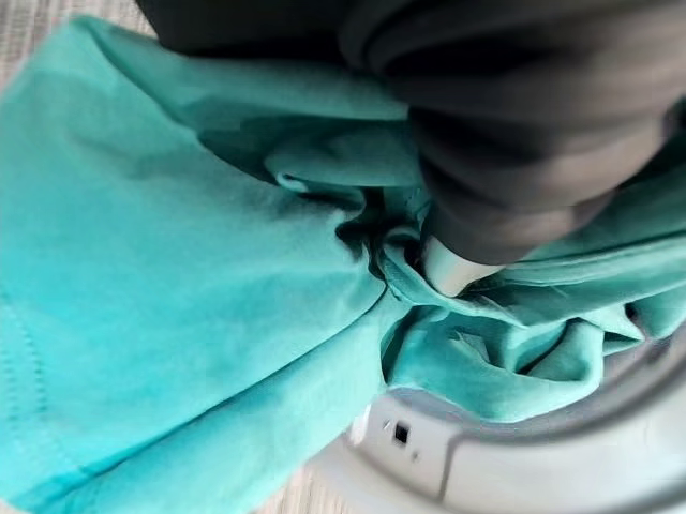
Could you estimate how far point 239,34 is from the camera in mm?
70

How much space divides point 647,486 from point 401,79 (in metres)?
0.22

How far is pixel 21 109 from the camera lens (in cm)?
7.5

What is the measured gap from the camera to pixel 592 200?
5.3 centimetres

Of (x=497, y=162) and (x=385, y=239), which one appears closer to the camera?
(x=497, y=162)

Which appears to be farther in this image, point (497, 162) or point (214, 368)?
point (214, 368)

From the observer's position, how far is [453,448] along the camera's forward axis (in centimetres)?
21.2

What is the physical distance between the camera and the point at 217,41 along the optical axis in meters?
0.07

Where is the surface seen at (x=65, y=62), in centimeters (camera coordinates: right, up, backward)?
(-6.9, 5.2, -8.2)

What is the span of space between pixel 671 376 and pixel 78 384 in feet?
0.80

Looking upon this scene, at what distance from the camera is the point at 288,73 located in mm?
77

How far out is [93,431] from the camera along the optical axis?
70 millimetres

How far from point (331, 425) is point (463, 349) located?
51 millimetres

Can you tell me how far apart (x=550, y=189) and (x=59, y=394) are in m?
0.10

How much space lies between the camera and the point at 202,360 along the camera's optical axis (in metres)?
0.09

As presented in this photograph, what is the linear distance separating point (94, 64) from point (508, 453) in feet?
0.81

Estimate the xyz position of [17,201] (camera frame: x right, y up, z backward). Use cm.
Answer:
(-7.8, 1.7, -7.9)

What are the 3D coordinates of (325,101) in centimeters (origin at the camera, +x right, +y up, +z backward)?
(-0.5, 4.0, -7.9)

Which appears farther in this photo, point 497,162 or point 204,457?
point 204,457

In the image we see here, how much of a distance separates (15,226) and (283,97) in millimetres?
68

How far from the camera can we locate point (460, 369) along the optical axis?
0.373 feet
